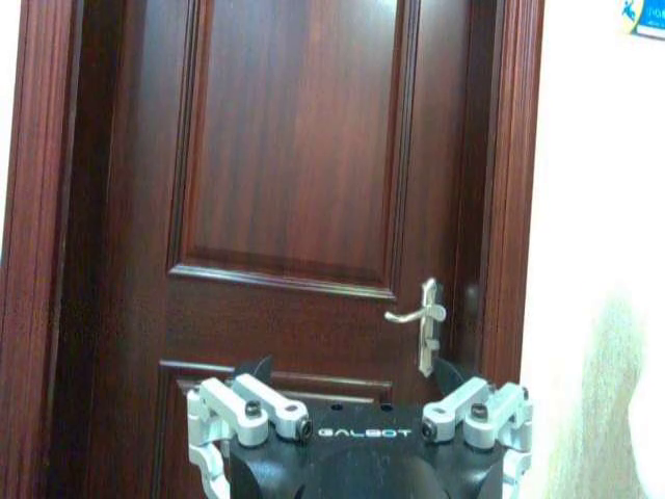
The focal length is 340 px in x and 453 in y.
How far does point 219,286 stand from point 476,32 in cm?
62.4

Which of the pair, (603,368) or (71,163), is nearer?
(71,163)

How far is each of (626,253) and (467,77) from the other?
38.3cm

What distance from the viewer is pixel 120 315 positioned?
2.027ft

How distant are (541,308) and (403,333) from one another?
0.809ft

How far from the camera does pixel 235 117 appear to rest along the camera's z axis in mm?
648

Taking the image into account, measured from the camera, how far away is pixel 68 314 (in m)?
0.537

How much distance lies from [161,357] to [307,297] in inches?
11.09

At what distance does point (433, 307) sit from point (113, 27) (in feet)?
2.290

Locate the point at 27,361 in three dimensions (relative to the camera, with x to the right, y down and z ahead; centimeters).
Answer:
(-46.4, 12.1, 50.1)

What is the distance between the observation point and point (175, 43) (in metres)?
0.638

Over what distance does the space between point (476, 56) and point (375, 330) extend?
0.450 m

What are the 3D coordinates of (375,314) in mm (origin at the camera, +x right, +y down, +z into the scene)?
(75, 90, 664)

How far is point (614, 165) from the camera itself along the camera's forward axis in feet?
2.016

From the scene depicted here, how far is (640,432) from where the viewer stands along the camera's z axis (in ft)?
1.996

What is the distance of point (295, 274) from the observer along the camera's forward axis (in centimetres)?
65.2

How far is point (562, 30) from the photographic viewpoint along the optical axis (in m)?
0.610

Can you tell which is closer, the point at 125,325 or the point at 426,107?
the point at 125,325

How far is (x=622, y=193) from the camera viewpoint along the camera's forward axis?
2.017 ft

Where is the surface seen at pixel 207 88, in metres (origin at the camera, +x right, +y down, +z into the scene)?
(-0.250, -0.236, 0.644)

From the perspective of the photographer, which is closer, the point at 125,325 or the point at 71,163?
the point at 71,163
